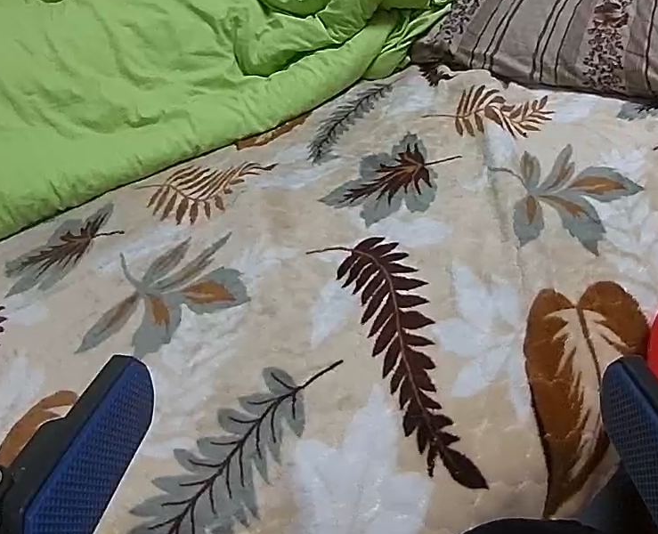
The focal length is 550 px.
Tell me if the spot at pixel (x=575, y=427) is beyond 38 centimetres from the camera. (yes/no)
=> No
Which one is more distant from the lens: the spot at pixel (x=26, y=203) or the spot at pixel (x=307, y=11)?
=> The spot at pixel (x=307, y=11)
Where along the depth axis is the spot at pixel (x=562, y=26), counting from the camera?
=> 63.3 centimetres
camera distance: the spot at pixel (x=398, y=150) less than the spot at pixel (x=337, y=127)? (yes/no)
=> Yes
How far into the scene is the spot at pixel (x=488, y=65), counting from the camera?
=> 70.6 centimetres
